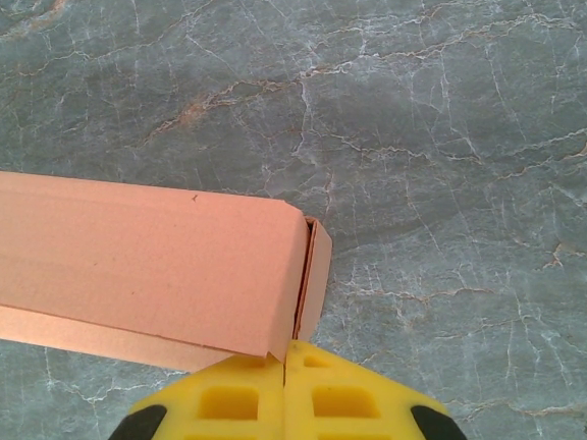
Out of point x=290, y=286 and point x=325, y=0, the one further from the camera is point x=325, y=0.
As for point x=386, y=227 and the box at x=130, y=261, the farther away is point x=386, y=227.
In camera coordinates, point x=113, y=396 has a depth of 20.7 cm.
From the camera's viewpoint, the closer of point x=208, y=275 and point x=23, y=68 is point x=208, y=275.
In the real scene, the box at x=130, y=261 and point x=286, y=55 are separated by 15.7 cm, point to point.
